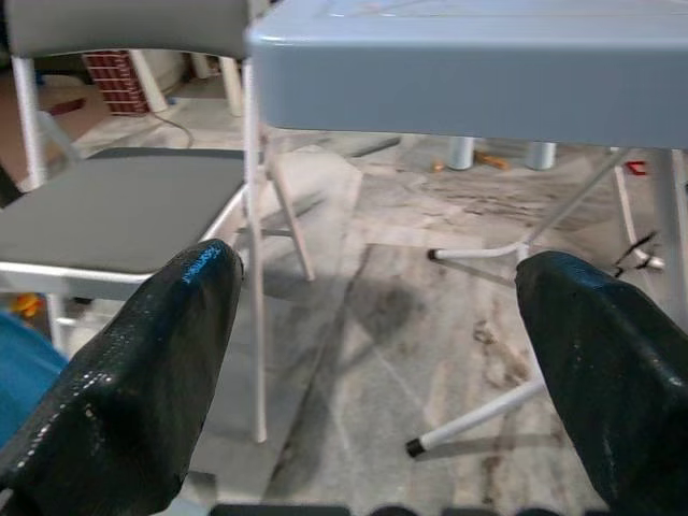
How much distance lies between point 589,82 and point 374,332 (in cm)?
82.5

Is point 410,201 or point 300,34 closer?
point 300,34

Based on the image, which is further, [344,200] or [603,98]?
[344,200]

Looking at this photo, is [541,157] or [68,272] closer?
[68,272]

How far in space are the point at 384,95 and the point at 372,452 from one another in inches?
28.38

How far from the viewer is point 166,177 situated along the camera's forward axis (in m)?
0.75

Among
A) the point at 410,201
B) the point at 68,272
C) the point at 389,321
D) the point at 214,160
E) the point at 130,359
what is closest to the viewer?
the point at 130,359

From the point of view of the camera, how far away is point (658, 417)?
0.198 feet

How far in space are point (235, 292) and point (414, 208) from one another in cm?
121.2

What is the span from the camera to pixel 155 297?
0.235 ft

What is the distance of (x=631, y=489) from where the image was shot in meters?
0.07

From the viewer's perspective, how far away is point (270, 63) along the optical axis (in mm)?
195

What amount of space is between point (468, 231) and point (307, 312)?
492 mm

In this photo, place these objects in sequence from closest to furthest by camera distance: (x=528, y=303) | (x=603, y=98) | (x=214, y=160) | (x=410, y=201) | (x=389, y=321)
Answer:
(x=528, y=303) → (x=603, y=98) → (x=214, y=160) → (x=389, y=321) → (x=410, y=201)

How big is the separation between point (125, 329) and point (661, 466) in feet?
0.26

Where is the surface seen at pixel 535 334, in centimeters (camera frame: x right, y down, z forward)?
(4.2, 1.7, 9.4)

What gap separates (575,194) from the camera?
817 millimetres

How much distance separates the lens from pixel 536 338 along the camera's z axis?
3.69 inches

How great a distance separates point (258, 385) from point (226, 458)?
0.16 m

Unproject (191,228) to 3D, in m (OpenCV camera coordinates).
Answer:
(-0.212, -0.036, 0.605)

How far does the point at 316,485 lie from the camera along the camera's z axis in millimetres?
746

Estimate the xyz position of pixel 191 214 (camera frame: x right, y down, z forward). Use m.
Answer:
(-0.223, -0.058, 0.638)

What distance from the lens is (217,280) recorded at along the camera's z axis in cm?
8.5
